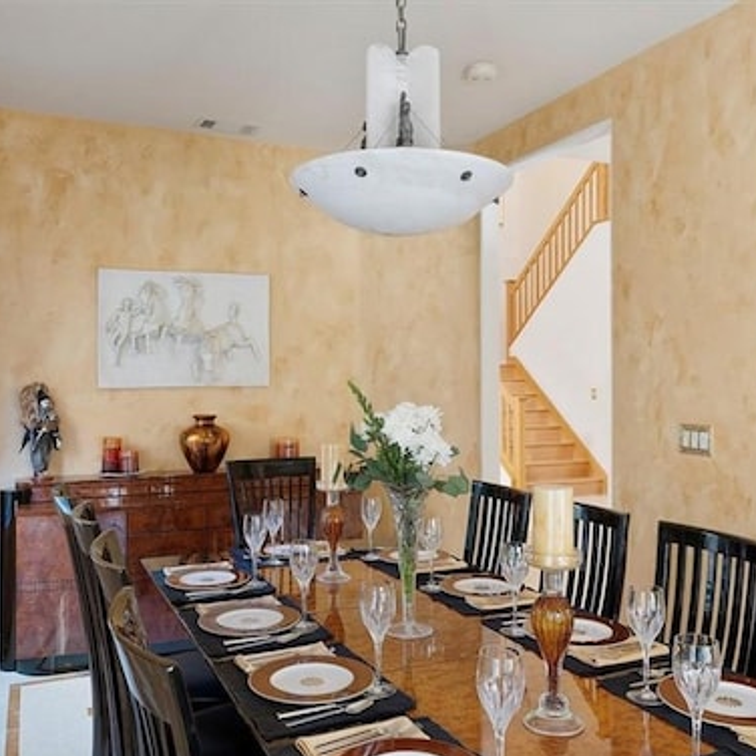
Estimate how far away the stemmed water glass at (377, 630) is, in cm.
171.1
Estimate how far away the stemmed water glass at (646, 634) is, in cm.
168.0
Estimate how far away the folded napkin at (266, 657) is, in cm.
191.2
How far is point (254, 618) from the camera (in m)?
2.191
